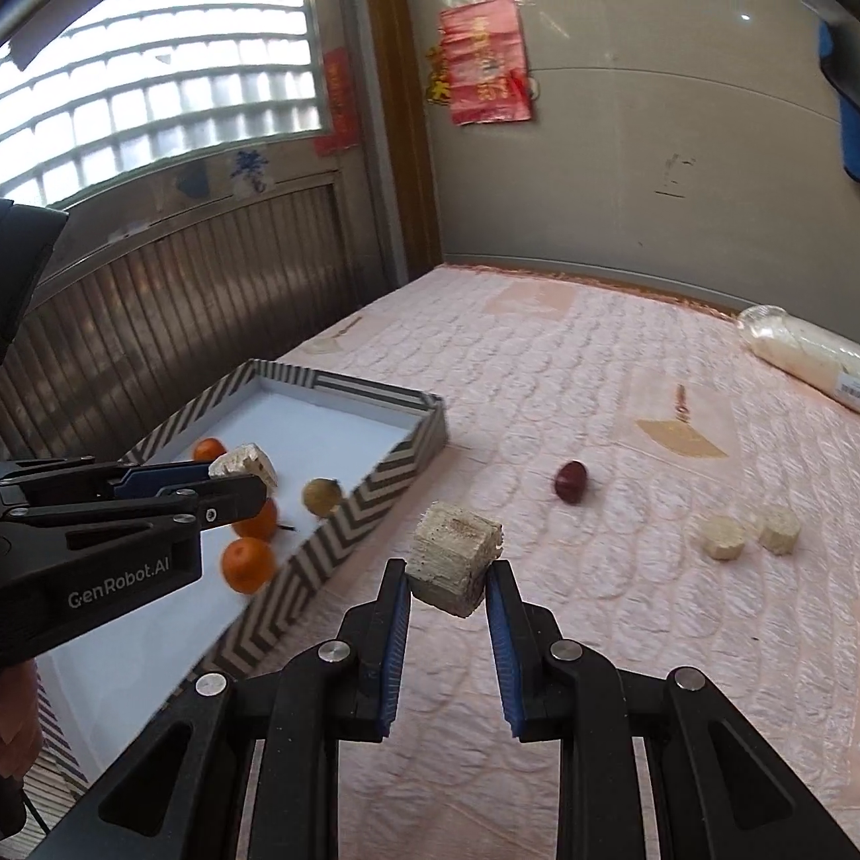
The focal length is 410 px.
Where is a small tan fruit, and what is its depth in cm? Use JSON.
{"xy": [321, 497], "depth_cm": 23.3}
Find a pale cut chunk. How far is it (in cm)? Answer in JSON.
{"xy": [456, 544], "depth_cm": 11.0}
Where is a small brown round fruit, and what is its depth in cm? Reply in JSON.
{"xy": [570, 481], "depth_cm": 23.0}
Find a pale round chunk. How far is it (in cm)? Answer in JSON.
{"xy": [721, 532], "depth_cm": 18.7}
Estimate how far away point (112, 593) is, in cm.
6.9
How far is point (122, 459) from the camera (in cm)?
26.7
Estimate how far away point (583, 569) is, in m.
0.20
